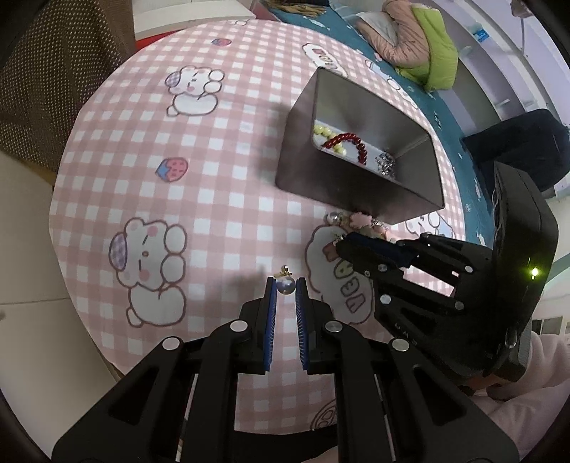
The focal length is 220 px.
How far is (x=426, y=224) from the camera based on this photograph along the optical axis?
247mm

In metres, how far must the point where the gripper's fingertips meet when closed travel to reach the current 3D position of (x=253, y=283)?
0.04

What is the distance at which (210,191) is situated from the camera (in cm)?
16.0

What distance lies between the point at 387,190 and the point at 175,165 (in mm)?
166

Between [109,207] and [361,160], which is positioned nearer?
[109,207]

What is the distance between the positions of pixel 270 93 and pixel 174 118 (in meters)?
0.10

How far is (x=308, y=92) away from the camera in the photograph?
146mm

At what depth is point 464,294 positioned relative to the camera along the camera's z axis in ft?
0.32

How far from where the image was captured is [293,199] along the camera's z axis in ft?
0.60

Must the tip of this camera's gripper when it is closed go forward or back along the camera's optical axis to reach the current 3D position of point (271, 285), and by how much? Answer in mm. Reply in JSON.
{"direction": "back", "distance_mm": 20}

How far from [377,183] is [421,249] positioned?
0.06 metres

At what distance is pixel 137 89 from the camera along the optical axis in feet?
0.49

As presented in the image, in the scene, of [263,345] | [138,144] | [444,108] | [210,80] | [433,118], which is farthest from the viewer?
[444,108]

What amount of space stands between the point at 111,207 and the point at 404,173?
0.29m

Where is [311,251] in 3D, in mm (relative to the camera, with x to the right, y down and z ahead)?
(21, 18, 179)

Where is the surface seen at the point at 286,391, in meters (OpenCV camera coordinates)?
(0.001, 0.134, 0.145)

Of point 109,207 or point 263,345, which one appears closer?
point 263,345

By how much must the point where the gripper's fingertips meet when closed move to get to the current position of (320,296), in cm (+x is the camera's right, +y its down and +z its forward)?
(2.9, 2.1, 4.4)

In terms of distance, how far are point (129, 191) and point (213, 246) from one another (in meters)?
0.08

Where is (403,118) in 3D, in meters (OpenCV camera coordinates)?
(0.119, -0.112, 0.177)

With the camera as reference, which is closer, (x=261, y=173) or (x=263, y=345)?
(x=263, y=345)

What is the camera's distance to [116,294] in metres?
0.12

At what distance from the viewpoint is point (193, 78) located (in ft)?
0.57

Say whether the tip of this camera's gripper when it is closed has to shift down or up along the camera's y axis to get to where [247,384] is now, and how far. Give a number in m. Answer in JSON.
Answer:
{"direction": "down", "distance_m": 0.086}

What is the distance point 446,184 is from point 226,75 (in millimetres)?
368

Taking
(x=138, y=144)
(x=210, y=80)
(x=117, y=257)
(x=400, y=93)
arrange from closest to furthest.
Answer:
(x=117, y=257) → (x=138, y=144) → (x=210, y=80) → (x=400, y=93)

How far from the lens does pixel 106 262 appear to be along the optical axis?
0.393 feet
